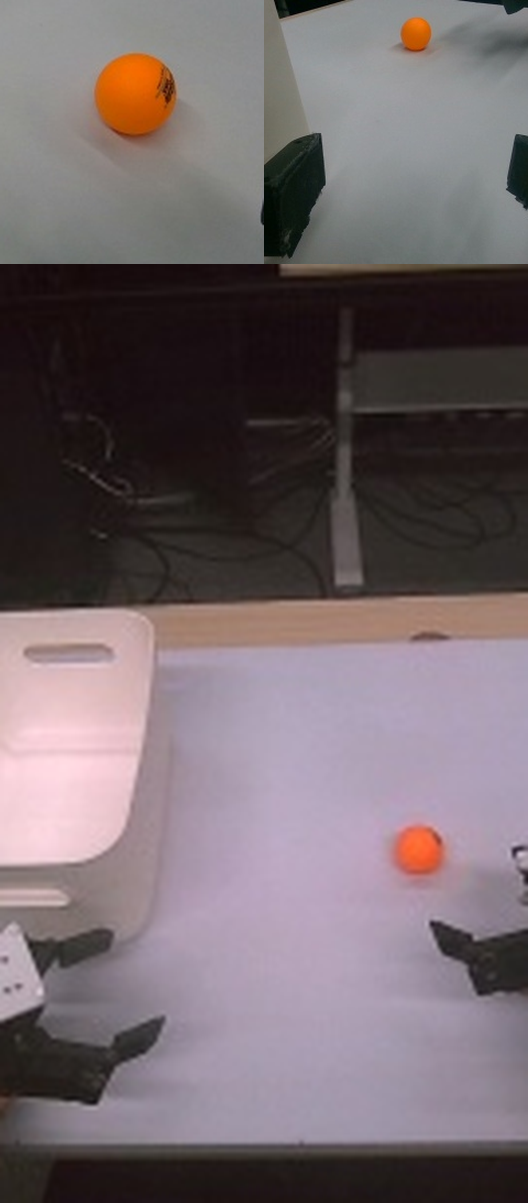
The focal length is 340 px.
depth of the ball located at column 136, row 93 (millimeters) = 160
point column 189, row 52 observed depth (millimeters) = 227
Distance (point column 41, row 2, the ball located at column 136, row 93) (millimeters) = 138
